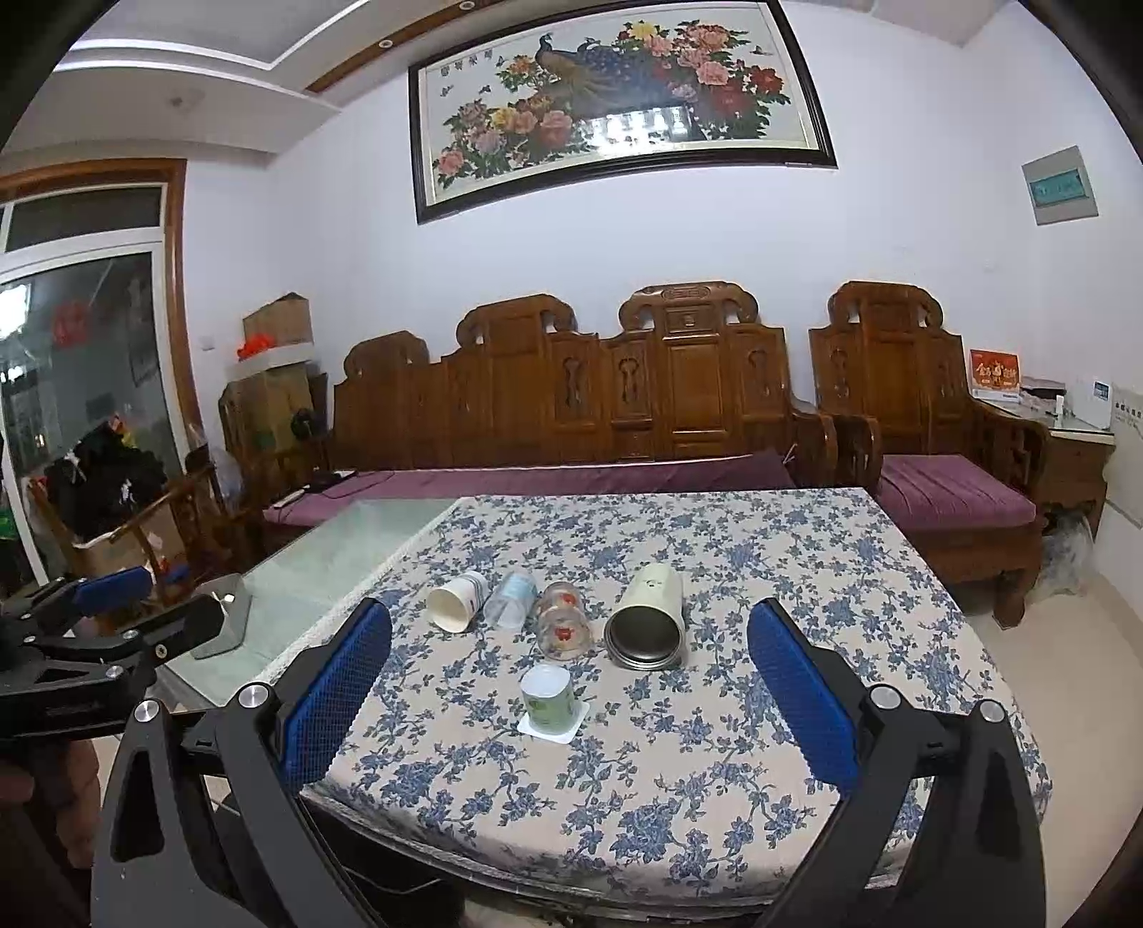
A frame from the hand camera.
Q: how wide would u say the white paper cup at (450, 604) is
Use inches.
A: I'd say 2.5 inches.
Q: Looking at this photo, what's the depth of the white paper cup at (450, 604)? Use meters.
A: Roughly 0.584 meters from the viewpoint.
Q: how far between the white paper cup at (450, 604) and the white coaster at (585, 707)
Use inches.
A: approx 9.7 inches
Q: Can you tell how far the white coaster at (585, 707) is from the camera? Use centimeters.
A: 43.5 centimeters, roughly.
